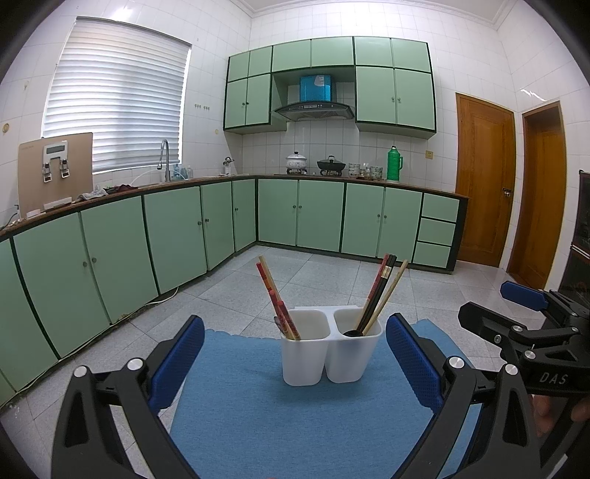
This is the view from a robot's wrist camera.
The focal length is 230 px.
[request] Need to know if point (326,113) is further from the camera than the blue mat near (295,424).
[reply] Yes.
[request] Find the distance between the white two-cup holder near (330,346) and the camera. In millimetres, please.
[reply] 299 mm from the camera.
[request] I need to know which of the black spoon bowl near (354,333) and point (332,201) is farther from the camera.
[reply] Point (332,201), it's more distant.
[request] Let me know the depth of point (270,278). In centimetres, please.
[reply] 27.4 cm from the camera.
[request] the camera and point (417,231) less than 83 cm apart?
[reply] No.
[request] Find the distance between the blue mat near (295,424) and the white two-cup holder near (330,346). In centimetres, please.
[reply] That's roughly 13.5 cm.
